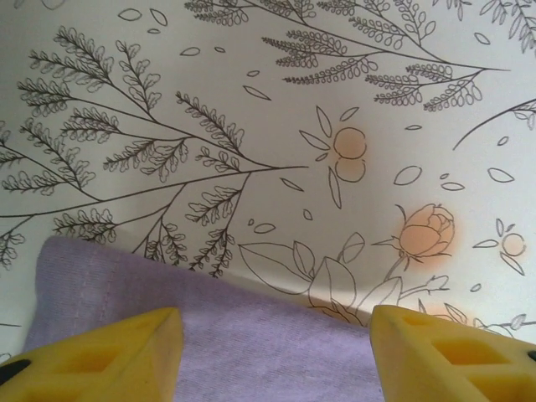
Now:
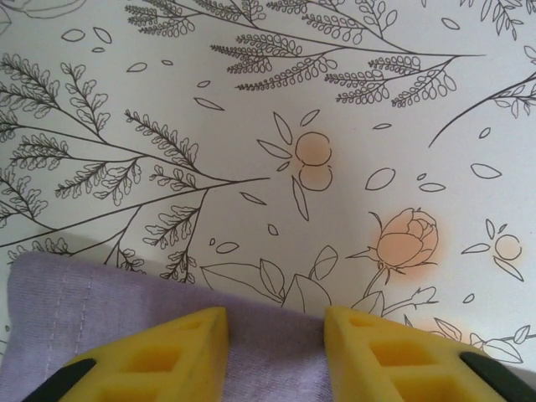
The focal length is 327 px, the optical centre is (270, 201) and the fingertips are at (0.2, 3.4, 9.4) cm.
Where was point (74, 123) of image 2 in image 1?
[125, 100]
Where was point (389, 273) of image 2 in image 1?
[409, 261]
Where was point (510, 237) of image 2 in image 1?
[516, 236]
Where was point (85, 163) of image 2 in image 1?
[133, 139]
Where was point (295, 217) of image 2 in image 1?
[328, 204]
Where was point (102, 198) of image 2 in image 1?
[149, 173]
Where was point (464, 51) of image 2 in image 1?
[492, 65]
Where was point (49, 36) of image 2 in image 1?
[106, 13]
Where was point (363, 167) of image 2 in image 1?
[393, 164]
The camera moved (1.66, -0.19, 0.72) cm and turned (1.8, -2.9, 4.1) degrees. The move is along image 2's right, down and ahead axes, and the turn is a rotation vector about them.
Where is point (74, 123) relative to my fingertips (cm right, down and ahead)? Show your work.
Match in image 1: (125, 100)
Lens distortion: small
Corrected for the turn = (125, 100) rotated by (-1.8, 2.9, -4.1) degrees = (139, 123)
Shift in x = 139 - 74 = 65 px
Pixels from centre = 139 - 270 = -131 px
Depth = (focal length × move right - pixels from centre × move ahead) / shift = (327 × 1.66 - (-131) × 0.72) / 65 = (542.82 - (-94.32)) / 65 = 637.14 / 65 = 9.8 cm
Right of the camera = (x - centre x) × depth / focal length = (74 - 270) × 9.8 / 327 = -5.9 cm
Down from the camera = (y - centre y) × depth / focal length = (123 - 201) × 9.8 / 327 = -2.3 cm
Offset = (right, down, depth) - fingertips = (-5.9, -2.3, 9.8) - (0.2, 3.4, 9.4) = (-6.1, -5.7, 0.4) cm
Between the fingers? no
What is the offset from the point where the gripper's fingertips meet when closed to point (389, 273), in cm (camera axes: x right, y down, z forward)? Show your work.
Match in image 1: (409, 261)
Lens distortion: small
Corrected for the turn = (409, 261) rotated by (-1.8, 2.9, -4.1) degrees = (434, 262)
Shift in x = 434 - 389 = 45 px
Pixels from centre = 434 - 270 = 164 px
Depth = (focal length × move right - pixels from centre × move ahead) / shift = (327 × 1.66 - 164 × 0.72) / 45 = (542.82 - 118.08) / 45 = 424.74 / 45 = 9.4 cm
Right of the camera = (x - centre x) × depth / focal length = (389 - 270) × 9.4 / 327 = 3.4 cm
Down from the camera = (y - centre y) × depth / focal length = (273 - 201) × 9.4 / 327 = 2.1 cm
Offset = (right, down, depth) - fingertips = (3.4, 2.1, 9.4) - (0.2, 3.4, 9.4) = (3.2, -1.3, 0.0) cm
Between the fingers? maybe
